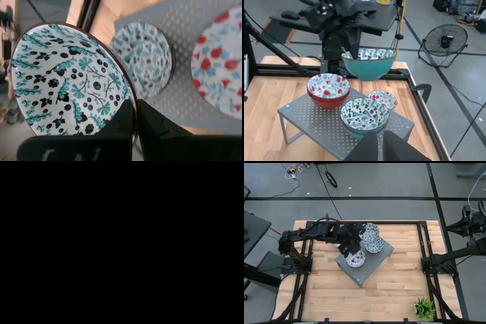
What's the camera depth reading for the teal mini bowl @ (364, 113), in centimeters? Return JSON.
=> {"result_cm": 49.2}
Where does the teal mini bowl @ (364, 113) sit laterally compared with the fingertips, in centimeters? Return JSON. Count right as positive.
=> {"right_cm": -0.3}
